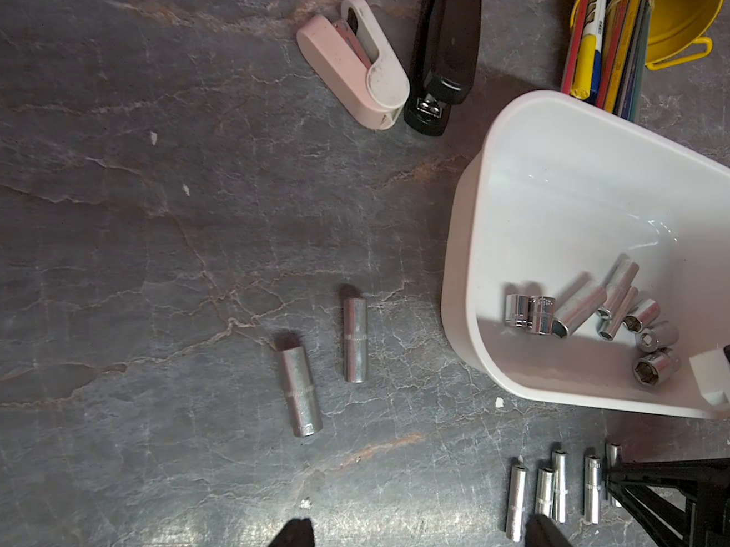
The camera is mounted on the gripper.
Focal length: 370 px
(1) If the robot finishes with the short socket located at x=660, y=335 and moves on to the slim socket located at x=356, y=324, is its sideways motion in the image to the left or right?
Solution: left
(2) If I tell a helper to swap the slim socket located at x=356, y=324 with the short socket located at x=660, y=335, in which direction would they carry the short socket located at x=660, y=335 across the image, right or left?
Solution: left
